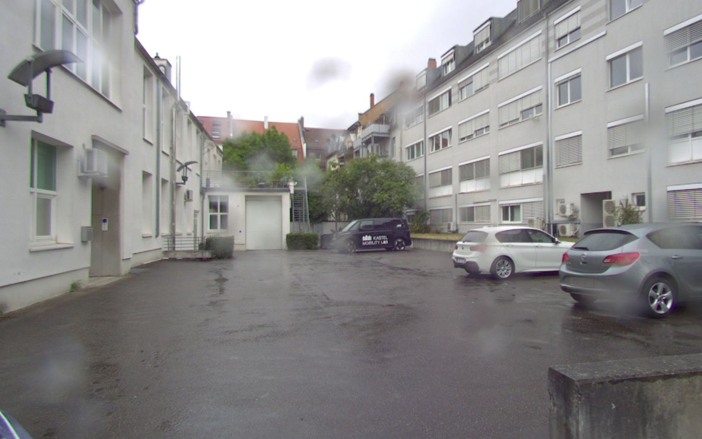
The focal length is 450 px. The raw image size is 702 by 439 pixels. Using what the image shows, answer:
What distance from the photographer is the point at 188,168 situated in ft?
87.2

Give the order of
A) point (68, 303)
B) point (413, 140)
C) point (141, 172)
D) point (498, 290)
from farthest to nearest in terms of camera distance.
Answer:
point (413, 140) > point (141, 172) > point (498, 290) > point (68, 303)

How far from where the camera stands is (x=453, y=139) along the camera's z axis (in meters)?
34.1

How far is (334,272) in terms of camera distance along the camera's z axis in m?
14.7

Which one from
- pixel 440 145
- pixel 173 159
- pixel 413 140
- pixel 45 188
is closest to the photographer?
pixel 45 188

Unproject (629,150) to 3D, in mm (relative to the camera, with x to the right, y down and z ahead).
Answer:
(12196, -2924, 19101)

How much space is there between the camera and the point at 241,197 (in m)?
30.3

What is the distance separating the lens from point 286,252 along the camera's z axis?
28844mm

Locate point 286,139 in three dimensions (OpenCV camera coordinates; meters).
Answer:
(-9.03, -10.98, 64.01)

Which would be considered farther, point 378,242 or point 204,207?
point 204,207

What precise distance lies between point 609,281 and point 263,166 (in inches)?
2215

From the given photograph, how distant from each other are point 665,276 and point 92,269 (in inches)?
535

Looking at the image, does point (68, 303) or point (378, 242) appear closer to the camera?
point (68, 303)

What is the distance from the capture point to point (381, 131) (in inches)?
1835

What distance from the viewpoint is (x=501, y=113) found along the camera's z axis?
2820cm

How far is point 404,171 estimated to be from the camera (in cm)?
3787

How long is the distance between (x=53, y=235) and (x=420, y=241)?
793 inches

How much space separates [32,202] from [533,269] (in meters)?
11.8

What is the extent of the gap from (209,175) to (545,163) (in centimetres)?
2401

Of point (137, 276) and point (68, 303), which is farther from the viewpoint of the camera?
point (137, 276)

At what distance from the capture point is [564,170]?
74.5 ft

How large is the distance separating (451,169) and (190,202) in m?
19.4

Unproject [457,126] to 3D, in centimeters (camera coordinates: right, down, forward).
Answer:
(807, -685, 3360)
